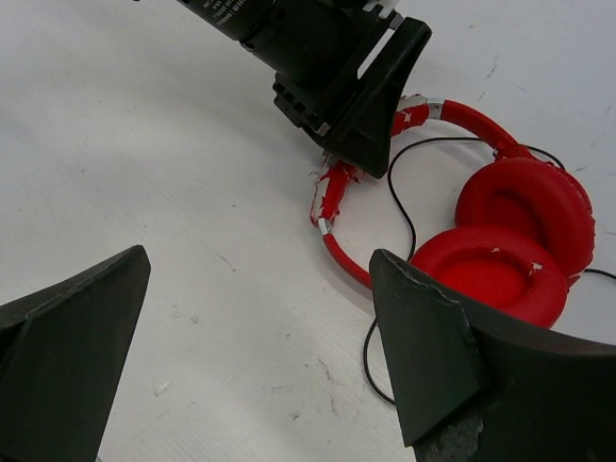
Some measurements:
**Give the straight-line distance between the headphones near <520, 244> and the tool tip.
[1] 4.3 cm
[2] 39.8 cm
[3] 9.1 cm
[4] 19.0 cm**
4

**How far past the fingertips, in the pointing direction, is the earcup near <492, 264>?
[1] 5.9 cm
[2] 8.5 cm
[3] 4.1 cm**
1

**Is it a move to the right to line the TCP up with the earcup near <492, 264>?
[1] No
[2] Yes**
2

